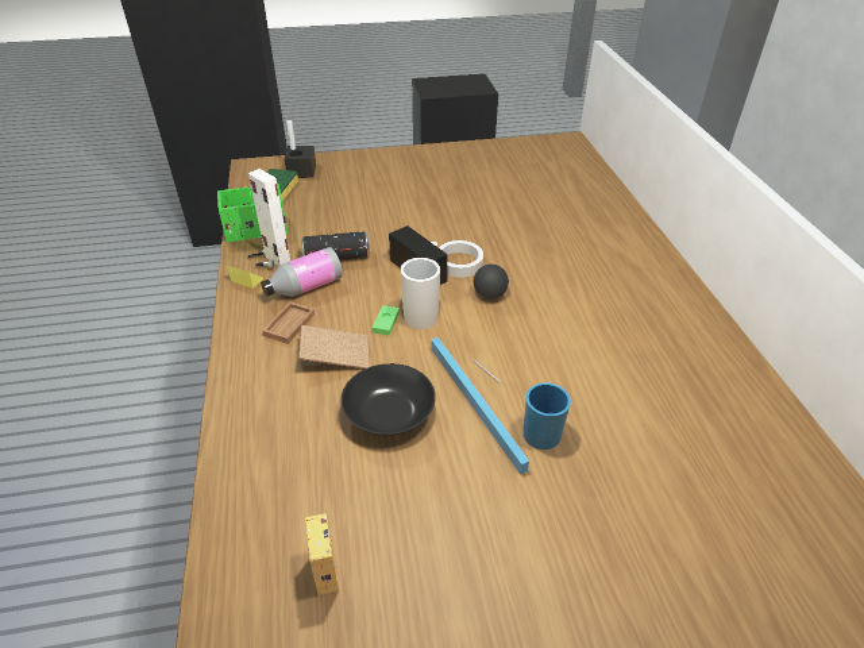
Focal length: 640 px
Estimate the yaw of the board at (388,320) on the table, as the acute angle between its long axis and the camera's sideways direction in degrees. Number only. 76
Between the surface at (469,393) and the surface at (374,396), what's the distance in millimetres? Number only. 152
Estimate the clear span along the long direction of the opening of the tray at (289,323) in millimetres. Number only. 79
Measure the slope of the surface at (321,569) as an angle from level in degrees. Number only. 90
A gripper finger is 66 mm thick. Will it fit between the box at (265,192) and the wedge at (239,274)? No.
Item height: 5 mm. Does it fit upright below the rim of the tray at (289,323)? Yes.
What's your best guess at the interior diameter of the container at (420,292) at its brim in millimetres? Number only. 59
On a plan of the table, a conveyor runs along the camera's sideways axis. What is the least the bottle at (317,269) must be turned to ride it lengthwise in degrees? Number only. 34
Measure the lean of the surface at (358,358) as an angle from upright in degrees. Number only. 73
